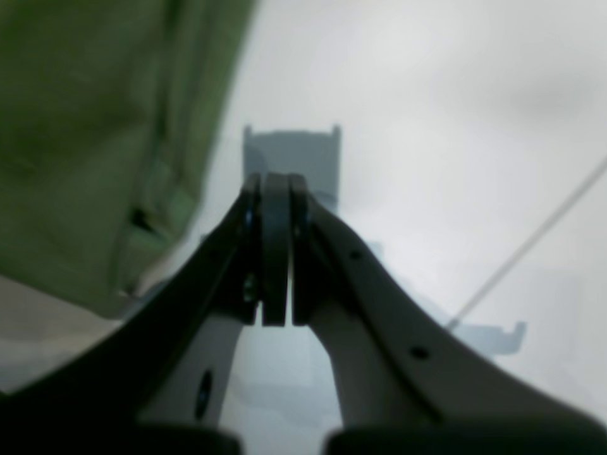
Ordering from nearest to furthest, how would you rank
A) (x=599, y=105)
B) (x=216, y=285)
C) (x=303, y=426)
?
1. (x=216, y=285)
2. (x=599, y=105)
3. (x=303, y=426)

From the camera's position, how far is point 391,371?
0.182 feet

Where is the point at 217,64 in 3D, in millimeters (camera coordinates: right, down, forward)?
(-30, -55, 116)

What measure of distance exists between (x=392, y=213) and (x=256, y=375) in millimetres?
98

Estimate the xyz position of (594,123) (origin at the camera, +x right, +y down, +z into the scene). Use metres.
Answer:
(0.090, -0.032, 0.113)

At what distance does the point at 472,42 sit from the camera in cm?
10.9

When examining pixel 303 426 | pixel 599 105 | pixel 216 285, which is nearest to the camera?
pixel 216 285

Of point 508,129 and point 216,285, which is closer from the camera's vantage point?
point 216,285

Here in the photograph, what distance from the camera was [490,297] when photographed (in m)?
0.135

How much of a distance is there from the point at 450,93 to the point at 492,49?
0.016m

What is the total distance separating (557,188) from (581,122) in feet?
0.070

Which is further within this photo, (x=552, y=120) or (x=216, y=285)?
(x=552, y=120)

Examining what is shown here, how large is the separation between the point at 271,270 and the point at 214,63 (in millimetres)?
75

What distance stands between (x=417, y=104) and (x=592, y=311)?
101 mm

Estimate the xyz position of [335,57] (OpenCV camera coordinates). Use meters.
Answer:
(0.010, -0.055, 0.114)

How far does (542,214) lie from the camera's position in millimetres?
123

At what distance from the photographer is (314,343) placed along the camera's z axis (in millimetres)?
152

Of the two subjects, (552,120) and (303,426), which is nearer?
(552,120)

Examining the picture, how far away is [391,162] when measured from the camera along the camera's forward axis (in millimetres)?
122

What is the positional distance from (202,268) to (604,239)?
0.134 meters

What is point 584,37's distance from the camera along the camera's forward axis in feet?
0.346

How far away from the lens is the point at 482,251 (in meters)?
0.130

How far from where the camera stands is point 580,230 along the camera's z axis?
4.86 inches
